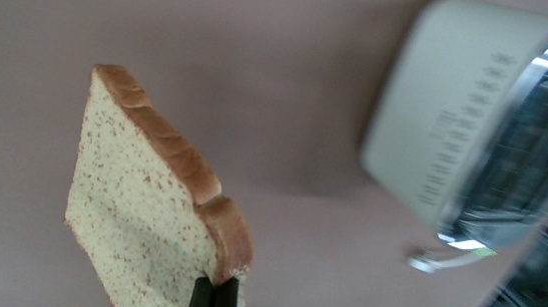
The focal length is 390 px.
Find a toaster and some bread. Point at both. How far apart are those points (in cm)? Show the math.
Toaster: pixel (462, 142), depth ≈ 38.0 cm
Bread: pixel (156, 226), depth ≈ 16.8 cm
Offset in the image plane ≈ 25.9 cm
Depth offset = 38.0 - 16.8 = 21.2 cm
Total distance = sqrt(offset in the image plane^2 + depth offset^2) = sqrt(25.9^2 + 21.2^2) = 33.5 cm
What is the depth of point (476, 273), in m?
0.81
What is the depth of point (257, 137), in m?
0.48
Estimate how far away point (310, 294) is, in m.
0.68
